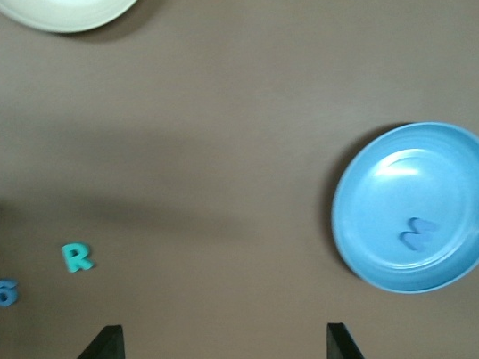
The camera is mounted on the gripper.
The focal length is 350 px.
To centre the blue plate @ [420, 202] by extending the frame, which side should I extend, left or right?
[A] right
[B] left
-> A
Suppose the image is cut down the middle and the two halves trade places. Would the blue plate @ [420, 202] then sit in the right-hand half?
[A] no
[B] yes
-> A
